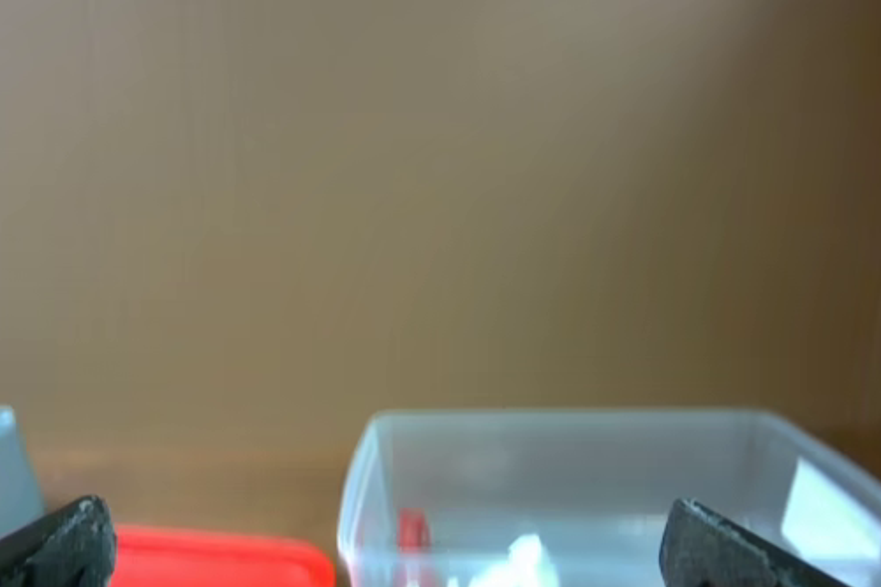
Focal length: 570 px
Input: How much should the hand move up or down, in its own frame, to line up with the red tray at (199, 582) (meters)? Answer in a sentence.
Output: In the gripper's frame, the vertical correction needed to align with the red tray at (199, 582) is 0.295 m down.
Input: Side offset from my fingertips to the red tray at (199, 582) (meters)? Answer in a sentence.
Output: The side-to-side move that centers the gripper on the red tray at (199, 582) is 0.145 m to the left.
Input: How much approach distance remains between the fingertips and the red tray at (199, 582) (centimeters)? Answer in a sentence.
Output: Along where the gripper points, the separation between its tips and the red tray at (199, 582) is 23.8 cm.
